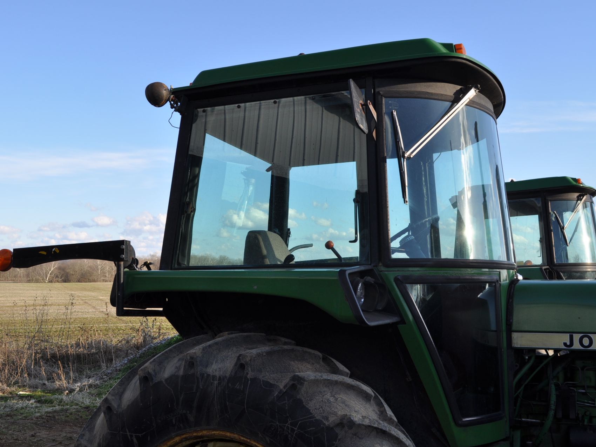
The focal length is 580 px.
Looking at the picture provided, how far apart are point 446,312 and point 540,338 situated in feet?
1.85

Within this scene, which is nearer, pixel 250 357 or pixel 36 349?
pixel 250 357

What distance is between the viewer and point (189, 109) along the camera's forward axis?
2829 millimetres

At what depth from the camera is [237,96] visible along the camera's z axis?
2.73m

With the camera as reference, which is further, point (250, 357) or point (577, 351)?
point (577, 351)

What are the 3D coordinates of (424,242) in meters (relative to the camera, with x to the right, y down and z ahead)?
(0.52, 0.08, 2.40)

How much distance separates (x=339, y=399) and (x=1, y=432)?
15.0ft

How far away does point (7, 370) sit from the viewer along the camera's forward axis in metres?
7.72

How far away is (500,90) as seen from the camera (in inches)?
112

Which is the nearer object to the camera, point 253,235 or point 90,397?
point 253,235

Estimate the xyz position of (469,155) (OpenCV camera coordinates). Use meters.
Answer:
(0.78, -0.31, 2.64)

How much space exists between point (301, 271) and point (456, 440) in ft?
3.03

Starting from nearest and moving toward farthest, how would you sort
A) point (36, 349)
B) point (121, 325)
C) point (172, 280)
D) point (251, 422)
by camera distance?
point (251, 422) → point (172, 280) → point (36, 349) → point (121, 325)

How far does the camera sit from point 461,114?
2623mm

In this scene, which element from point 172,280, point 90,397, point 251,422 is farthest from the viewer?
point 90,397

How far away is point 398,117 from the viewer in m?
2.47

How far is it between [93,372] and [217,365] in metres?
6.81

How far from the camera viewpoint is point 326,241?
7.98 ft

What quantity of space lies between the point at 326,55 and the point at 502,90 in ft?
3.05

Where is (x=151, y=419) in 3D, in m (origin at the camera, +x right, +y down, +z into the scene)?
(-0.56, 0.75, 2.21)

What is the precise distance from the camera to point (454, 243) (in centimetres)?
246

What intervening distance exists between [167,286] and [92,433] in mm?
682

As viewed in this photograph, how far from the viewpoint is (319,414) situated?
201 cm
